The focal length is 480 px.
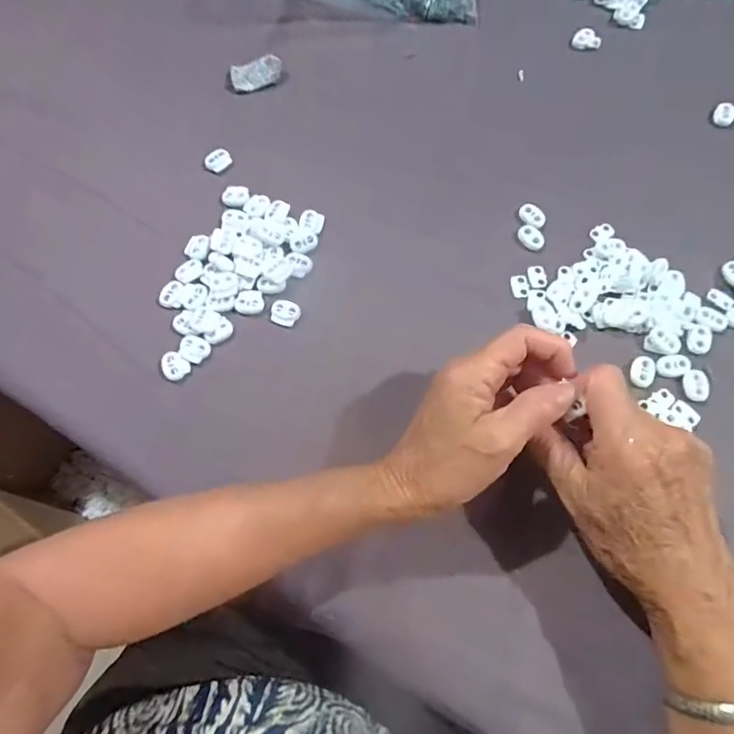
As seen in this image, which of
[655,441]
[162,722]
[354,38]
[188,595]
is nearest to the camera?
[655,441]

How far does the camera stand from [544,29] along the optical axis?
0.60 metres

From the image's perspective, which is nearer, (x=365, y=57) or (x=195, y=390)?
(x=195, y=390)

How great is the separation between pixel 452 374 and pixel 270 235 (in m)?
0.20

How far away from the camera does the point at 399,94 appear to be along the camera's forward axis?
2.045 feet

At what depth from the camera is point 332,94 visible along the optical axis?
595 millimetres

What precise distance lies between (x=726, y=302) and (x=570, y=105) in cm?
41.2

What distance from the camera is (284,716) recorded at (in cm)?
31.9

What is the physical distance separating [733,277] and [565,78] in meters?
0.41

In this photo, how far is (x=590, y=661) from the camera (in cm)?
42.7

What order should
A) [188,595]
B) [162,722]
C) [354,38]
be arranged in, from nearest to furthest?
[188,595] < [162,722] < [354,38]

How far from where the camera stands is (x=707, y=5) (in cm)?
53.9

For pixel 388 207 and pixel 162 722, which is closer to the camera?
pixel 162 722

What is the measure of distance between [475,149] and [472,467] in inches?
22.03

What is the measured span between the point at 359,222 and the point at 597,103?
343 mm

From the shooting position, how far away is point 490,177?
27.02 inches

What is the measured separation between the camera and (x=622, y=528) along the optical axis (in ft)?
0.81

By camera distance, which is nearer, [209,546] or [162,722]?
[209,546]

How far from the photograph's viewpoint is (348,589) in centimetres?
30.4

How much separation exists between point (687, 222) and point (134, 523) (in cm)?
67.9

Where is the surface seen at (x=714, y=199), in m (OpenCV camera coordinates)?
(0.416, -0.200, 0.579)

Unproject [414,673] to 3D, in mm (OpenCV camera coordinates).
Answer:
(28, 182, 288)

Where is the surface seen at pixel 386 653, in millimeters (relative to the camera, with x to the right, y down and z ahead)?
(12, 174, 294)
